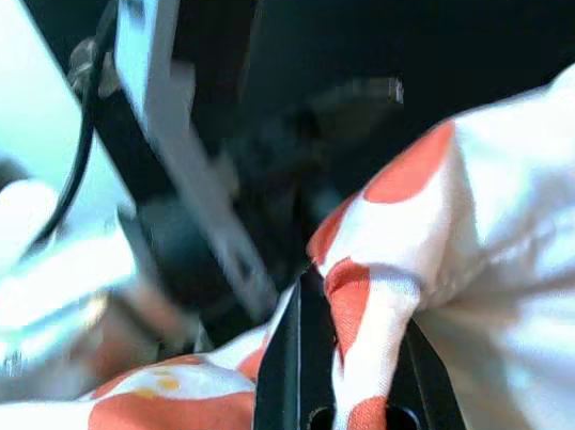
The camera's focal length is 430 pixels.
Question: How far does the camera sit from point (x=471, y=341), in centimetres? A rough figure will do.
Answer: 9 cm

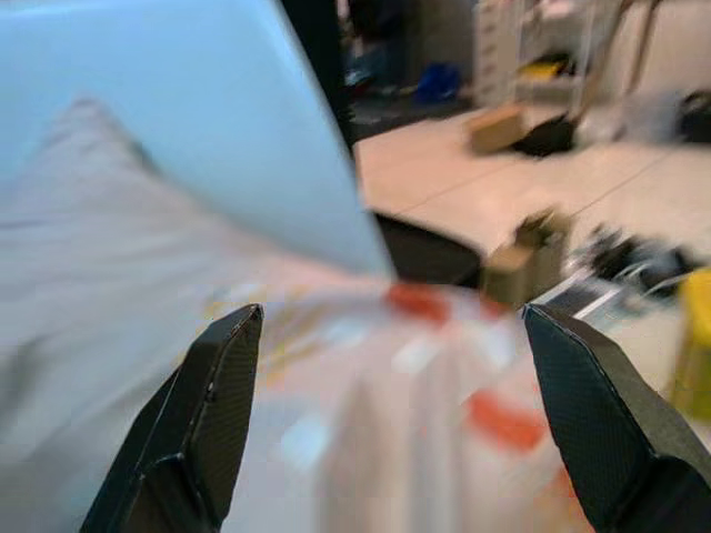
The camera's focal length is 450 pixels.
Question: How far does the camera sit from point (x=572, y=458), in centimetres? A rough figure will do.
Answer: 9 cm

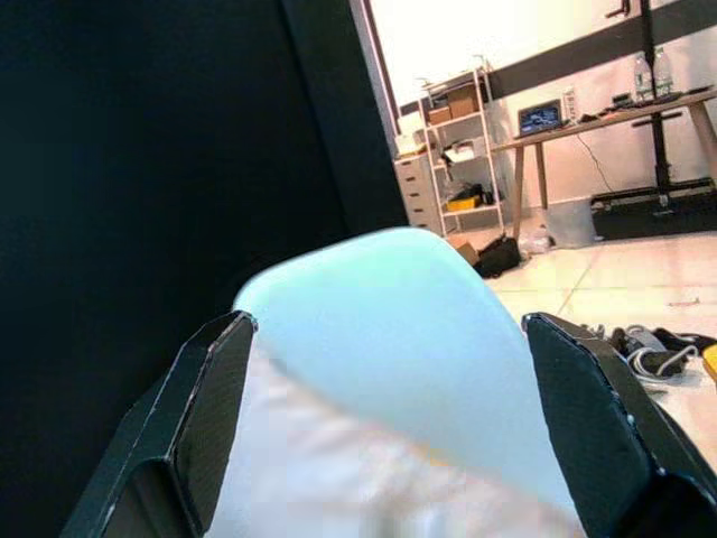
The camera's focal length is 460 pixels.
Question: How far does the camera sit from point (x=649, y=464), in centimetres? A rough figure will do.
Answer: 7 cm

